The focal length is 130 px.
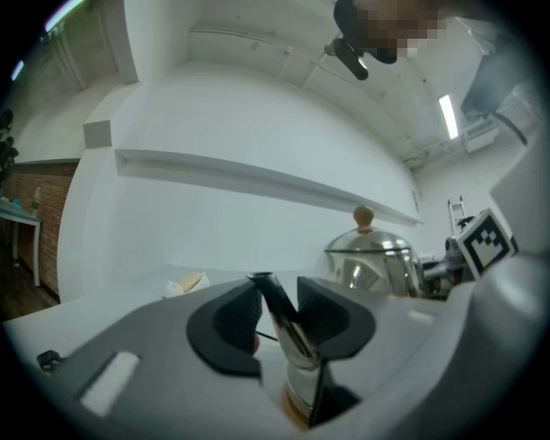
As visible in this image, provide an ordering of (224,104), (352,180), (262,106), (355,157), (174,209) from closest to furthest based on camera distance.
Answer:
1. (174,209)
2. (224,104)
3. (262,106)
4. (352,180)
5. (355,157)

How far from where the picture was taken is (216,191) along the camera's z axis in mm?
776

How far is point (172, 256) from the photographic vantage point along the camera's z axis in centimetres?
61.3

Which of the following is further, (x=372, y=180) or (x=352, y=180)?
(x=372, y=180)

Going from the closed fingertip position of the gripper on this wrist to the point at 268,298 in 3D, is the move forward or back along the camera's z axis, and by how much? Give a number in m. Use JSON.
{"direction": "back", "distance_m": 0.021}

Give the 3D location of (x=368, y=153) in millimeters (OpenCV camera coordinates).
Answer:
(1198, -819, 1382)

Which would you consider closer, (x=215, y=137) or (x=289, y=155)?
(x=215, y=137)

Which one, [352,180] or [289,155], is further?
[352,180]

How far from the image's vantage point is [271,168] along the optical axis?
0.791 metres

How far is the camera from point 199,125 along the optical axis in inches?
26.52

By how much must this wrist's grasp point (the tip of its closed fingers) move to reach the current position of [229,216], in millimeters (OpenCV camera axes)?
(-297, -53, 671)

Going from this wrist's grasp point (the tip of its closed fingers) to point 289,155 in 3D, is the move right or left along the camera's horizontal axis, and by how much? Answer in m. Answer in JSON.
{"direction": "right", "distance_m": 0.084}

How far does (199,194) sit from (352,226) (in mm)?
1312

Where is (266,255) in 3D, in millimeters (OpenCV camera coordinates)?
(-61, 257, 817)

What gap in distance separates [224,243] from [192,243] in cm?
18.9

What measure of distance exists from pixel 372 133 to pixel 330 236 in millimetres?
2067

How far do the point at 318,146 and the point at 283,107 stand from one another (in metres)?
0.495

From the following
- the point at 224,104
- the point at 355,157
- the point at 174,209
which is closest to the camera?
the point at 174,209

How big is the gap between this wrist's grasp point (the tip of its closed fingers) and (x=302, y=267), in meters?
0.864

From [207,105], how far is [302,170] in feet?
2.863

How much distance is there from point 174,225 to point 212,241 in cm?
24.8

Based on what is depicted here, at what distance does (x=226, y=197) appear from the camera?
79.3 centimetres

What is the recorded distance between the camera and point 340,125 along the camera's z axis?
1278 millimetres

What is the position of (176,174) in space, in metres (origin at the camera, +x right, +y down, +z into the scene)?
(-0.647, -0.274, 0.699)

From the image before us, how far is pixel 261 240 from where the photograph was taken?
32.46 inches

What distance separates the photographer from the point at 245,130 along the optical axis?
0.786m

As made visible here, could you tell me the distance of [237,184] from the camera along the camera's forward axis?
836 mm
